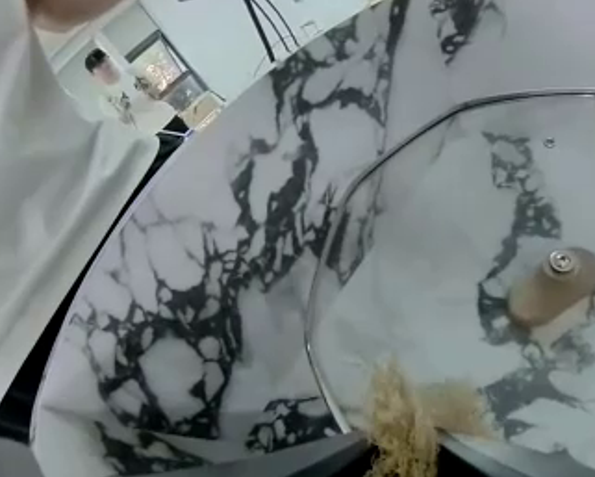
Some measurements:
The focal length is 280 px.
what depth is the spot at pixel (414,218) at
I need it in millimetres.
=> 243 millimetres
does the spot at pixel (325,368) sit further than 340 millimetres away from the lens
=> no
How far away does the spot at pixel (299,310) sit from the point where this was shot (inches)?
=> 8.8 inches
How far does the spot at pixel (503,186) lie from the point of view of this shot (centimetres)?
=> 20.4 centimetres
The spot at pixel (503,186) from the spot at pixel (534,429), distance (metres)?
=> 0.203 metres
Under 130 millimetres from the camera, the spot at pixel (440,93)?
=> no
